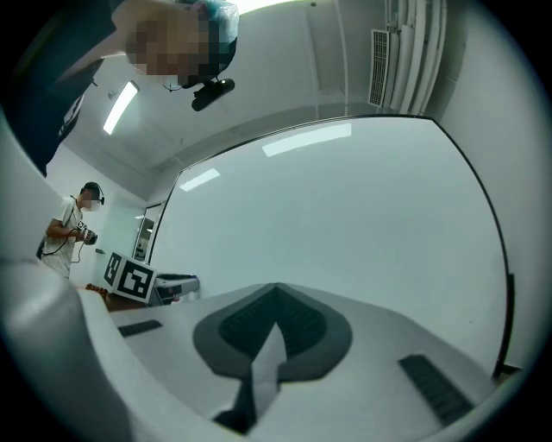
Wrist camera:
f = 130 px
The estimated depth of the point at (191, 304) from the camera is 0.061 meters.
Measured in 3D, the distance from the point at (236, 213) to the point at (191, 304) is 0.261 meters.
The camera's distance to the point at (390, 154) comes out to 0.228 meters.
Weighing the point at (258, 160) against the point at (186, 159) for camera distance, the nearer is the point at (258, 160).
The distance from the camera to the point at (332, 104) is 1.377 meters.
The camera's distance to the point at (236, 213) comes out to 0.310 meters.
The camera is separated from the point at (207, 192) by 0.393 meters.
